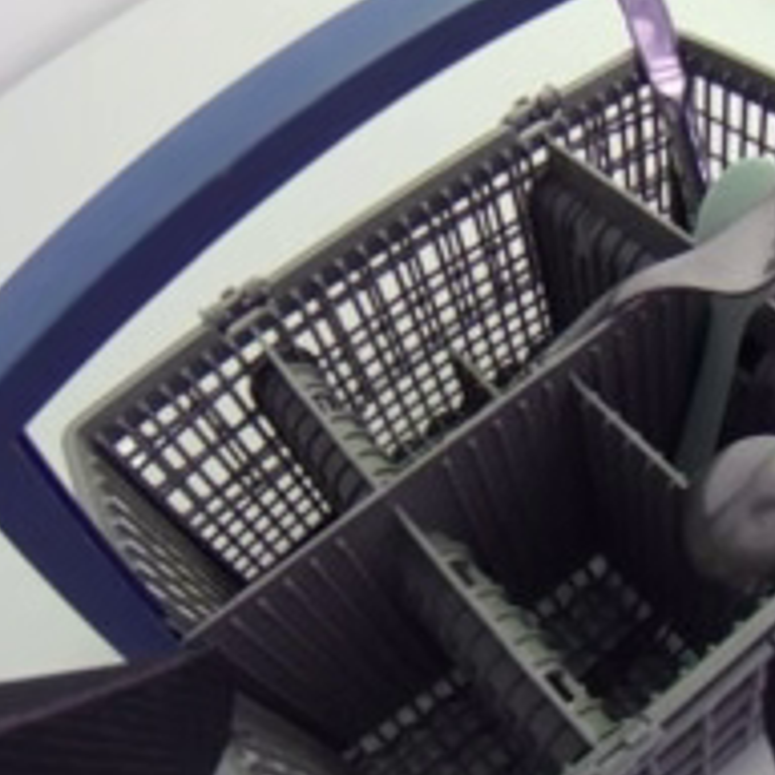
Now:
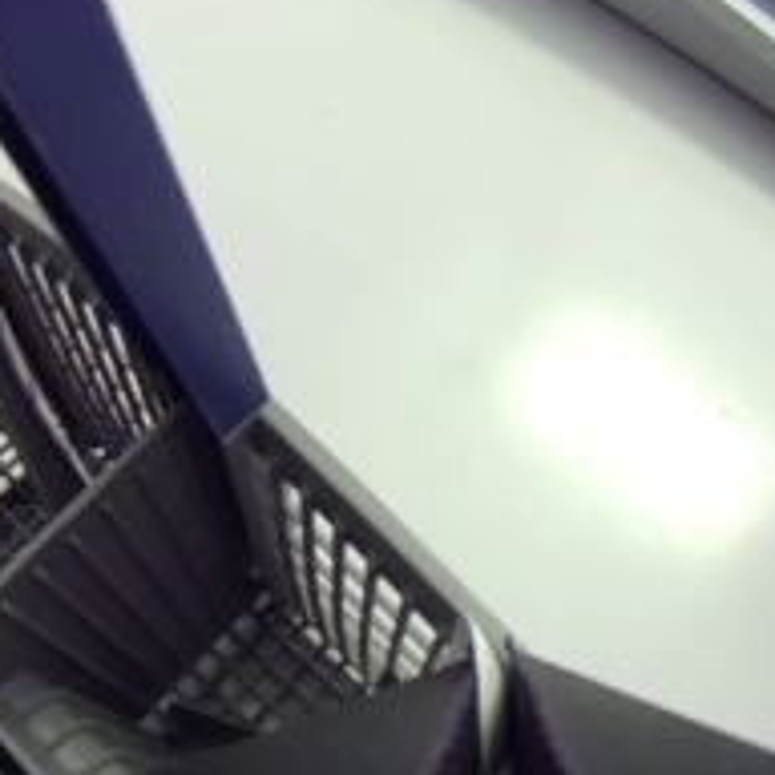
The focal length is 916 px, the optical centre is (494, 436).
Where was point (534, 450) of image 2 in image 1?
out of view
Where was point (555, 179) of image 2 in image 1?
out of view
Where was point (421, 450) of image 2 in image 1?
out of view
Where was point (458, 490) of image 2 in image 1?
out of view
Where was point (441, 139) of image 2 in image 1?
out of view
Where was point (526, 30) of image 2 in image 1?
out of view
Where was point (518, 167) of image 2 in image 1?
out of view
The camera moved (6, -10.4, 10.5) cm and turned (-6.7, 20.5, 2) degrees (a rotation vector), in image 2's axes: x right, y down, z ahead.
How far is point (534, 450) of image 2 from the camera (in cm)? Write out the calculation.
Same point in image 1: out of view, so can't triangulate
Estimated depth ≈ 26.5 cm
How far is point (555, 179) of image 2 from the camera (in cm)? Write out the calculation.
Same point in image 1: out of view, so can't triangulate
Estimated depth ≈ 30.8 cm
